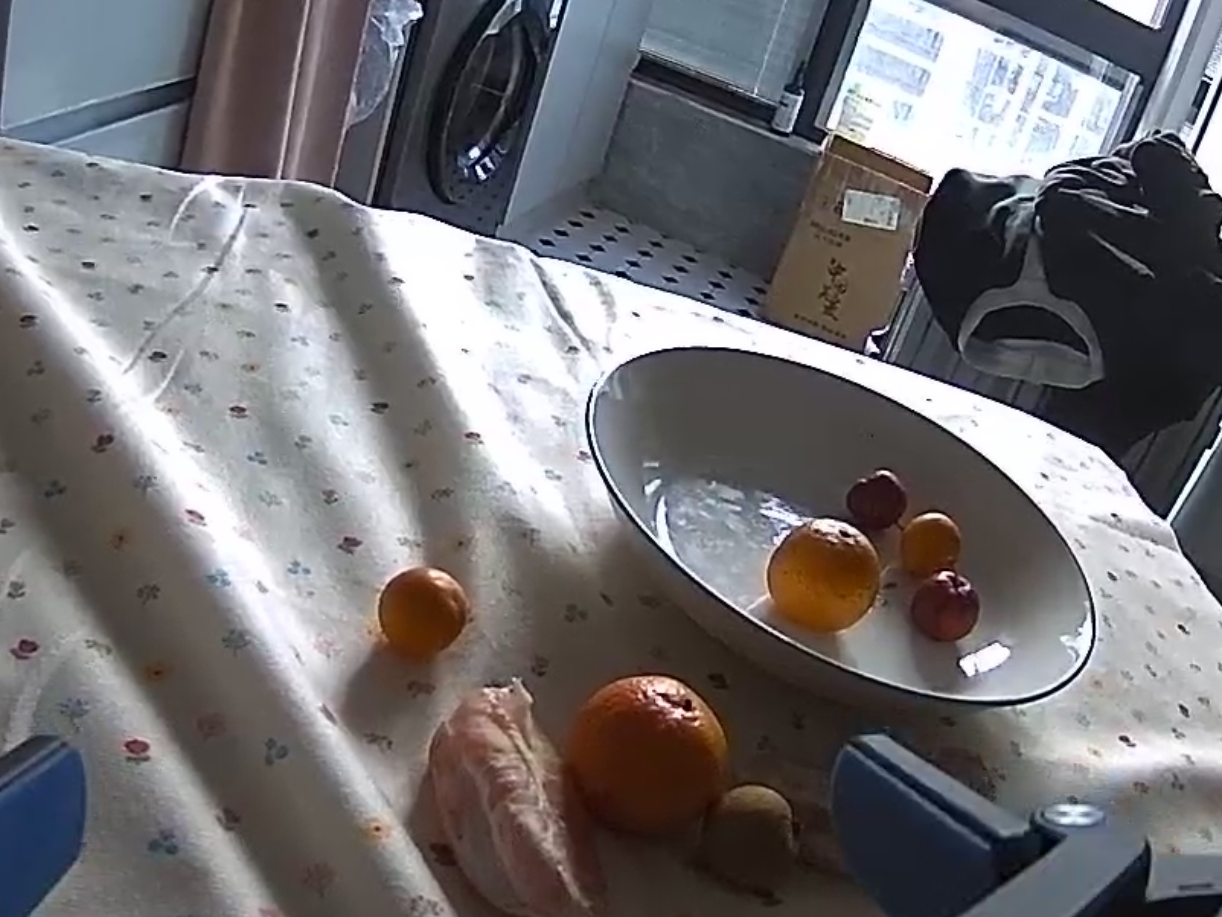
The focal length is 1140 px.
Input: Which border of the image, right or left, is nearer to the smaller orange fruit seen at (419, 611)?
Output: left
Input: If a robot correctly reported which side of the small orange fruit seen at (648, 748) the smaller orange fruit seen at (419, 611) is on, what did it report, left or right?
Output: left
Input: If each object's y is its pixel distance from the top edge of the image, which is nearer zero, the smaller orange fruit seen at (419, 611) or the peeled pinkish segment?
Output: the smaller orange fruit
